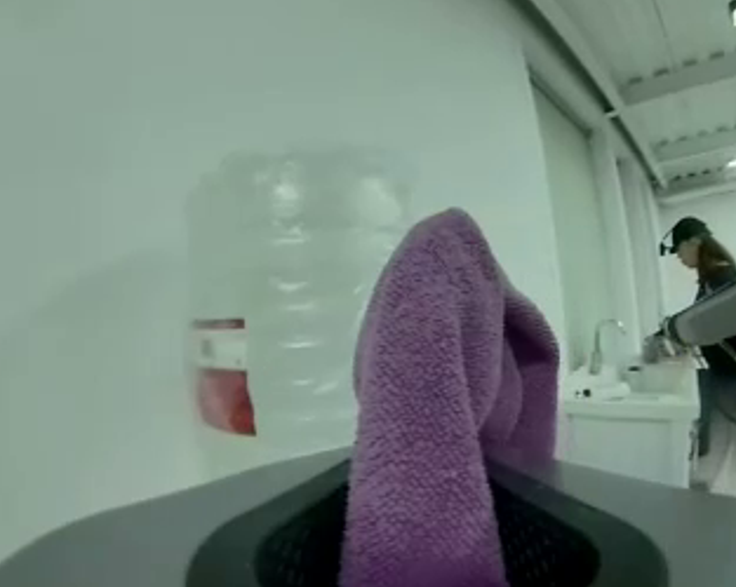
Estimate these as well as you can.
Estimate the camera's range to the point at 168,88.

524 mm

Distance of the point at 445,172 from the lens?

975 mm

Give me the depth of the point at 494,55.

1292 mm

Say whether the point at 579,444 sits closer to the lens than the point at 306,29 does. (yes/no)

no

